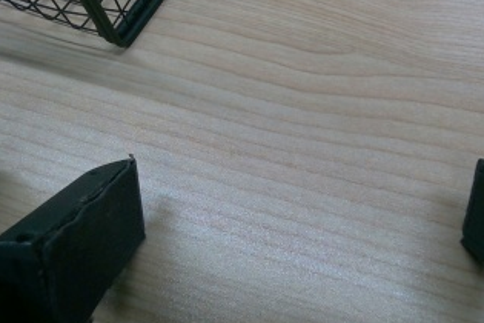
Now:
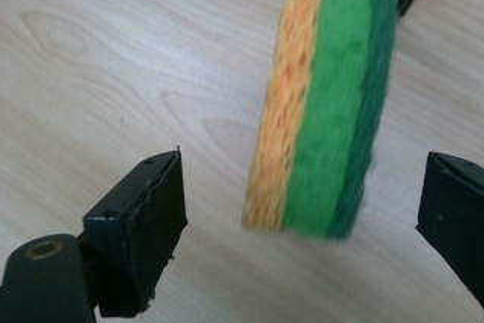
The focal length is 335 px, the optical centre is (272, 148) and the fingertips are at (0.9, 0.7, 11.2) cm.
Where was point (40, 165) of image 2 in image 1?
out of view
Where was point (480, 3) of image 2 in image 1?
[237, 14]
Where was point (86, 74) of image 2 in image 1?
out of view
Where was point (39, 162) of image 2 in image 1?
out of view
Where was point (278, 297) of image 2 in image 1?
out of view
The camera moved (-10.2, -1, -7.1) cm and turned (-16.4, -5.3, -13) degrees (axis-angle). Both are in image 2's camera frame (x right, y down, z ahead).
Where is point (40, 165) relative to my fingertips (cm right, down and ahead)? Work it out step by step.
Match in image 1: out of view, so can't triangulate
Estimated depth ≈ 17.4 cm
Right of the camera ≈ -12.2 cm
Down from the camera ≈ 0.9 cm
Offset = (right, down, depth) − fingertips = (-12.2, 0.9, 17.4) − (0.9, 0.7, 11.2) = (-13.1, 0.2, 6.2) cm
If I closed now, would that point be between the fingertips? no
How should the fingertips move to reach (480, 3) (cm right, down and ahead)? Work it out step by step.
Match in image 1: (237, 14)
Lens distortion: small
Corrected for the turn = (237, 14) rotated by (16.4, 5.3, 13) degrees = (313, -116)
Disparity in x = 313 − 480 = -167 px
Pixels from centre = 313 − 272 = 41 px
Depth = (focal length × move right − pixels from centre × move ahead) ÷ disparity = (335 × (-10.2) − 41 × (-7.1)) ÷ (-167) = (-3417 − (-291.1)) ÷ (-167) = -3125.9 ÷ (-167) = 18.7 cm
Right of the camera = (x − centre x) × depth ÷ focal length = (480 − 272) × 18.7 ÷ 335 = 11.6 cm
Down from the camera = (y − centre y) × depth ÷ focal length = (3 − 148) × 18.7 ÷ 335 = -8.1 cm
Offset = (right, down, depth) − fingertips = (11.6, -8.1, 18.7) − (0.9, 0.7, 11.2) = (10.7, -8.8, 7.5) cm
If I closed now, would that point be between the fingertips? no
